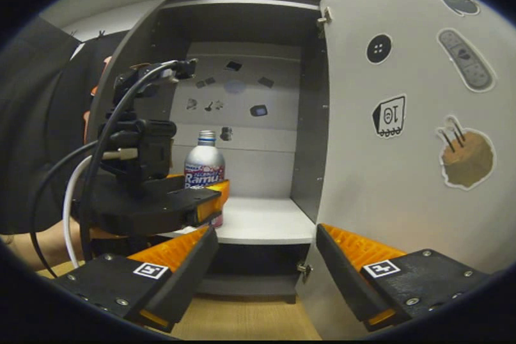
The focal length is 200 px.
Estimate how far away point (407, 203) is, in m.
0.127
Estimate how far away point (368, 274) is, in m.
0.061
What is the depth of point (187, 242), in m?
0.116
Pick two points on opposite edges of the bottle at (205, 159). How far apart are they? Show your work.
Actual size: about 6.5 cm
Edges: (185, 159), (224, 159)
Size in pixels = 224 - 185 = 39 px
